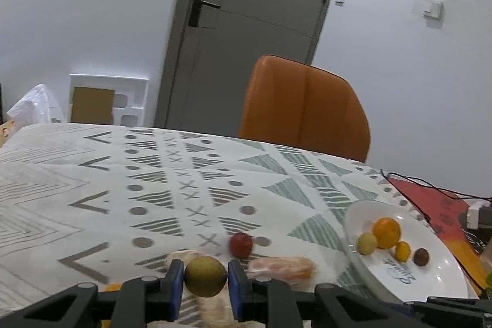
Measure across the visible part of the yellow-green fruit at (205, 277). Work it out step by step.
Actual size ≈ 2.0 cm
Endpoints: (205, 256), (205, 297)
Apparent size = 297 − 256 = 41 px
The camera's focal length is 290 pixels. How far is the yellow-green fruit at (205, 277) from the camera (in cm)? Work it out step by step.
Distance = focal length × actual size / apparent size = 290 × 2.0 / 41 = 14.1 cm
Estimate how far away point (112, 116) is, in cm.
154.8
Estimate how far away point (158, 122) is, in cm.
167.3
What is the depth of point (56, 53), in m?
1.31
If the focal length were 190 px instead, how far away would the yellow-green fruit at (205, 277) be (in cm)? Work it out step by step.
Distance = focal length × actual size / apparent size = 190 × 2.0 / 41 = 9.3 cm
